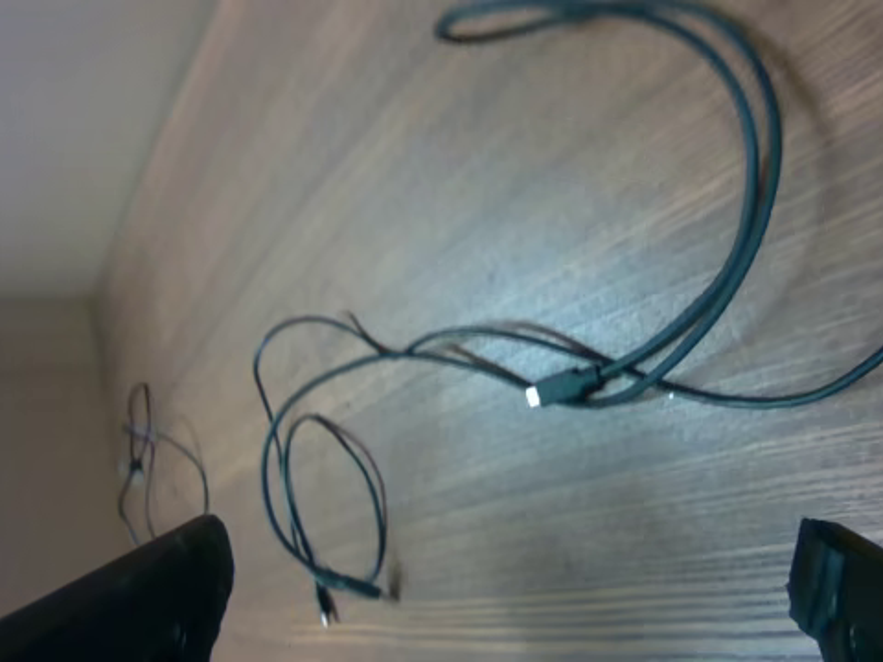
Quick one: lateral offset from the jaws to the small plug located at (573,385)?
right 2.2 centimetres
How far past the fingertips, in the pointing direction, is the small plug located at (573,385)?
15.3 centimetres
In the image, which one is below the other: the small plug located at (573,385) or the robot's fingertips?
the robot's fingertips
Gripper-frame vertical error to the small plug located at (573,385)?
down 5.7 centimetres
